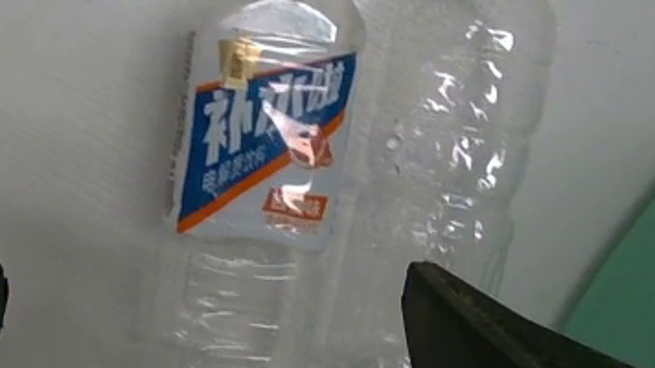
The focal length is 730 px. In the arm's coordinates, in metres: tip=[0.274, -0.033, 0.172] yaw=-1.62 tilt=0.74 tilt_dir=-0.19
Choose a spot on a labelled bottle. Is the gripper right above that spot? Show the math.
Labelled bottle: pixel (258, 179)
Going straight down, the gripper lands at: (173, 197)
Gap right in the image ≈ 0.028 m
Gap up in the image ≈ 0.006 m
Image right, in the arm's axes = (cos(yaw), sin(yaw)) = (cos(-1.62), sin(-1.62)) = (-0.049, -0.999)
Image up, in the arm's axes = (-sin(yaw), cos(yaw)) = (0.999, -0.049)
Move = gap right · image right + gap up · image up = 0.028 · (-0.049, -0.999) + 0.006 · (0.999, -0.049) = (0.005, -0.028) m
Target = tip + move = (0.274, -0.033) + (0.005, -0.028) = (0.279, -0.061) m
Length of the move = √(0.005² + (-0.028)²) = 0.028 m
Lined up (within 0.02 m)? 0.028 ≥ 0.02, so no
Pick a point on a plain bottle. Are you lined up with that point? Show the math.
Plain bottle: pixel (451, 161)
Going straight down, the gripper lands at: (173, 197)
Gap right in the image ≈ 0.124 m
Gap up in the image ≈ 0.005 m
Image right, in the arm's axes = (cos(yaw), sin(yaw)) = (cos(-1.62), sin(-1.62)) = (-0.049, -0.999)
Image up, in the arm's axes = (-sin(yaw), cos(yaw)) = (0.999, -0.049)
Move = gap right · image right + gap up · image up = 0.124 · (-0.049, -0.999) + 0.005 · (0.999, -0.049) = (-0.001, -0.124) m
Target = tip + move = (0.274, -0.033) + (-0.001, -0.124) = (0.273, -0.157) m
Length of the move = √((-0.001)² + (-0.124)²) = 0.124 m
Lined up (within 0.02 m)? 0.124 ≥ 0.02, so no
